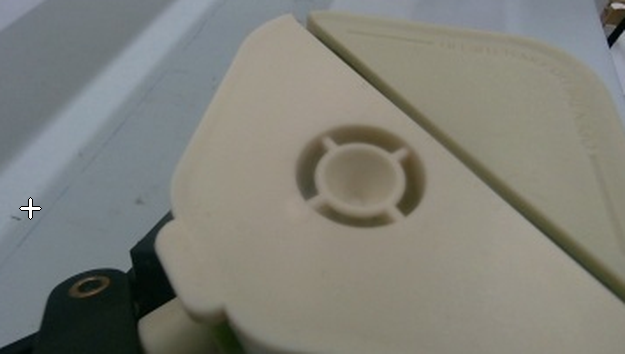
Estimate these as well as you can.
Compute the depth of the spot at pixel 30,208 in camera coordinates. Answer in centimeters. 25.0cm
